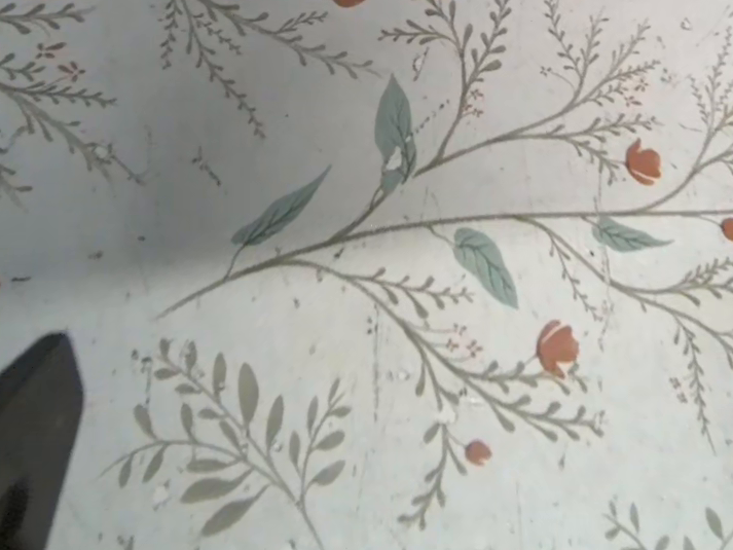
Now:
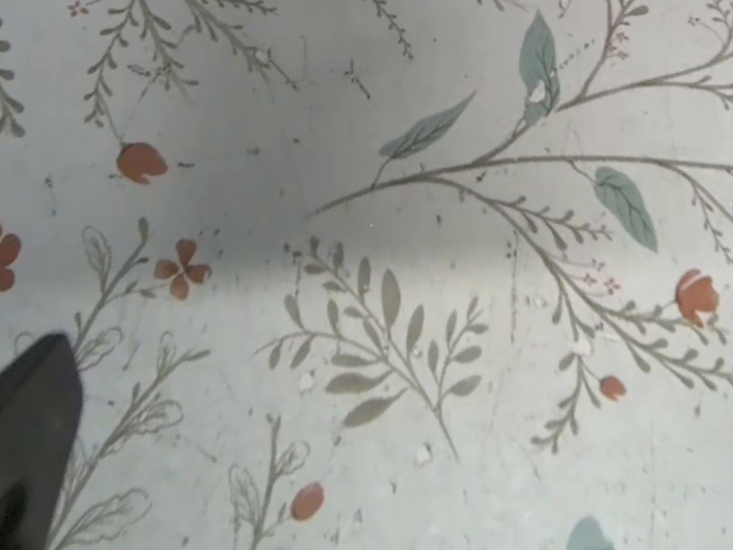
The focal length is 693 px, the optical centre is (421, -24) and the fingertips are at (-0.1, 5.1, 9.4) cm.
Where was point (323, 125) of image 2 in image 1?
[170, 219]
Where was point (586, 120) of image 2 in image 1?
[443, 183]
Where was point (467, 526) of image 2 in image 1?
out of view
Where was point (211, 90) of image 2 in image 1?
[46, 195]
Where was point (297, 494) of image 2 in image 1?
out of view
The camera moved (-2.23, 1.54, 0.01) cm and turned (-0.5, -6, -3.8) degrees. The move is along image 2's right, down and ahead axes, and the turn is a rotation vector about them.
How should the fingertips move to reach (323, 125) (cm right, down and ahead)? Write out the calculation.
Same point in image 1: (170, 219)
Lens distortion: small
With the camera's turn undone = (170, 219) rotated by (0.5, 6, 3.8) degrees = (235, 190)
Shift in x = 235 - 323 = -88 px
Pixels from centre = 235 - 421 = -186 px
Depth = (focal length * move right - pixels from centre * move ahead) / shift = (693 * (-2.23) - (-186) * 0.01) / (-88) = (-1545.39 - (-1.86)) / (-88) = -1543.53 / (-88) = 17.5 cm
Right of the camera ≈ -2.5 cm
Down from the camera ≈ 3.6 cm
From the fingertips = (right, down, depth) - fingertips = (-2.5, 3.6, 17.5) - (-0.1, 5.1, 9.4) = (-2.4, -1.5, 8.1) cm
If I closed now, would that point be between the fingertips? no
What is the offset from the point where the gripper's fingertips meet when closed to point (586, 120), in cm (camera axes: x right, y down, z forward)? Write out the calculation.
Same point in image 1: (443, 183)
Lens distortion: small
With the camera's turn undone = (443, 183) rotated by (0.5, 6, 3.8) degrees = (502, 181)
Shift in x = 502 - 586 = -84 px
Pixels from centre = 502 - 421 = 81 px
Depth = (focal length * move right - pixels from centre * move ahead) / shift = (693 * (-2.23) - 81 * 0.01) / (-84) = (-1545.39 - 0.81) / (-84) = -1546.2 / (-84) = 18.4 cm
Right of the camera ≈ 4.4 cm
Down from the camera ≈ 3.6 cm
From the fingertips = (right, down, depth) - fingertips = (4.4, 3.6, 18.4) - (-0.1, 5.1, 9.4) = (4.5, -1.5, 9.0) cm
If I closed now, would that point be between the fingertips? no
